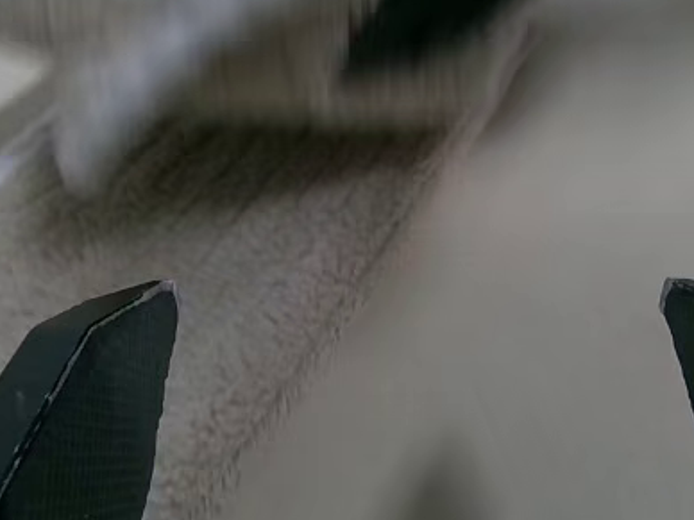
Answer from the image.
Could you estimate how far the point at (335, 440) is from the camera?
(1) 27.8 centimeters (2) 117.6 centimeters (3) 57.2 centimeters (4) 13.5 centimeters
4
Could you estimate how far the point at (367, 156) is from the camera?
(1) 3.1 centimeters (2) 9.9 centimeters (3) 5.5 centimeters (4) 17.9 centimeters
4
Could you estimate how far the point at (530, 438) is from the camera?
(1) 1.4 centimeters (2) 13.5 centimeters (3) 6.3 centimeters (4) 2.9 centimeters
2
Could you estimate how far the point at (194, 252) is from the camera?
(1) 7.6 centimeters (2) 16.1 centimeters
2
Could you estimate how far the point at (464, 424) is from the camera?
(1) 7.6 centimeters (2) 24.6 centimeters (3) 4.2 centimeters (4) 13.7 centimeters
4
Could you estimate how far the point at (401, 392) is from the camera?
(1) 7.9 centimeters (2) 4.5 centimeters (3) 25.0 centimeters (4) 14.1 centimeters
4
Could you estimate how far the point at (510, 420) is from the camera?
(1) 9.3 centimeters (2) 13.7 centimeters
2
